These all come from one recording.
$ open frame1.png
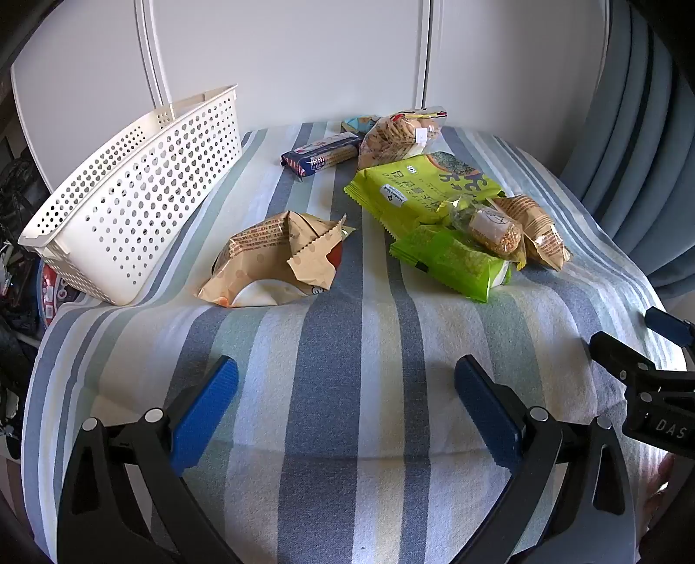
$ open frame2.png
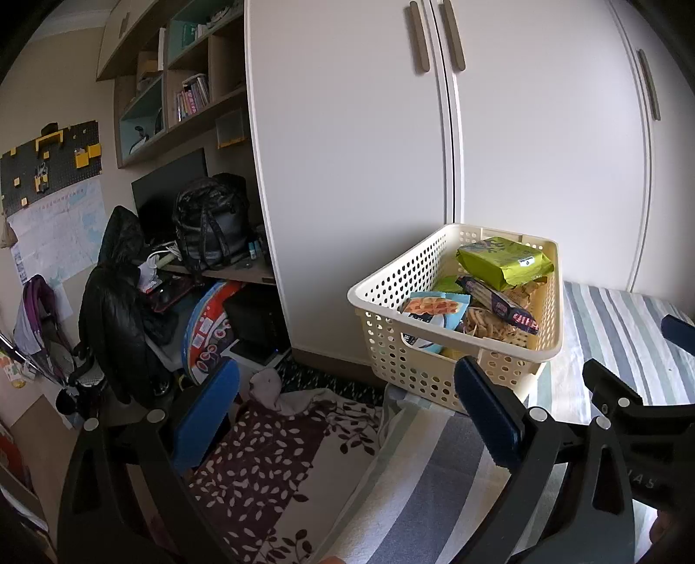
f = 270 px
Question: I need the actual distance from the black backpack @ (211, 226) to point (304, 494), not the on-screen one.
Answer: Approximately 82.4 cm.

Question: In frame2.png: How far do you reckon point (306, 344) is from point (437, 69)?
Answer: Approximately 76.1 cm.

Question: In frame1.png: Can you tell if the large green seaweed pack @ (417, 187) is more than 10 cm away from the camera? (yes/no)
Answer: Yes.

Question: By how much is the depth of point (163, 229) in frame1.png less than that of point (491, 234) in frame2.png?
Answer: 17.4 cm.

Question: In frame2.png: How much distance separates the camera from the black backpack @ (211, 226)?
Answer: Approximately 79.6 cm.

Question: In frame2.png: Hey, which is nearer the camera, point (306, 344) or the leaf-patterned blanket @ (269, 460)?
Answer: The leaf-patterned blanket @ (269, 460).

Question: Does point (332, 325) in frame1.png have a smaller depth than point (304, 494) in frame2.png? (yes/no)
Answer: Yes.

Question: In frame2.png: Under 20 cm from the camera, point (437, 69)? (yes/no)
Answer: No.

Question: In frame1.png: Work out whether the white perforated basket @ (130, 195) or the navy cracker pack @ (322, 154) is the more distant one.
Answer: The navy cracker pack.

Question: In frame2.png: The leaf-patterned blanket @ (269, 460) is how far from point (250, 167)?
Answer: Approximately 113.5 cm.

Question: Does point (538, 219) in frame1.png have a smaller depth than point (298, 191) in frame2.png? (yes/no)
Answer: Yes.

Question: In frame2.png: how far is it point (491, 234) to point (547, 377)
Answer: Approximately 24.0 cm.

